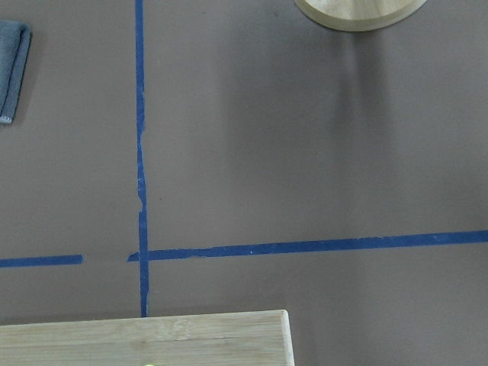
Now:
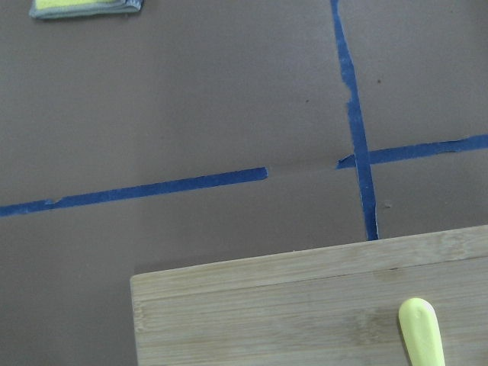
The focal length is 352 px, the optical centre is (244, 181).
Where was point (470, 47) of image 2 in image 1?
[221, 180]
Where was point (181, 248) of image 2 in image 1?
[23, 309]
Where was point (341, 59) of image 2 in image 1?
[139, 179]
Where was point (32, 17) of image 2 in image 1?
out of view
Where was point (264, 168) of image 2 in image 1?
[81, 255]
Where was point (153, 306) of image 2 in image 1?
out of view
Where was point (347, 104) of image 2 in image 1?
[138, 214]
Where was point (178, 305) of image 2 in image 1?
[10, 353]
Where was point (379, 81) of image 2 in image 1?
[160, 199]
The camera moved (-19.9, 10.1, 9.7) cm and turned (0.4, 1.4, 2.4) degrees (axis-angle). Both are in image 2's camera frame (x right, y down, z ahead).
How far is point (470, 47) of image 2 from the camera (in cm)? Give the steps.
Match in image 1: (221, 180)
Lens distortion: small
Corrected for the turn = (221, 180) rotated by (-0.4, -1.4, -2.4) degrees = (212, 184)
Shift in x = 212 − 470 = -258 px
Pixels from centre = 212 − 244 = -32 px
Depth = (focal length × move right − pixels from centre × move ahead) / shift = (352 × (-19.9) − (-32) × 9.7) / (-258) = (-7004.8 − (-310.4)) / (-258) = -6694.4 / (-258) = 25.9 cm
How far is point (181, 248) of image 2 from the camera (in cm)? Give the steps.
Match in image 1: (23, 309)
Lens distortion: small
Corrected for the turn = (23, 309) rotated by (-0.4, -1.4, -2.4) degrees = (16, 323)
Shift in x = 16 − 181 = -165 px
Pixels from centre = 16 − 244 = -228 px
Depth = (focal length × move right − pixels from centre × move ahead) / shift = (352 × (-19.9) − (-228) × 9.7) / (-165) = (-7004.8 − (-2211.6)) / (-165) = -4793.2 / (-165) = 29.0 cm
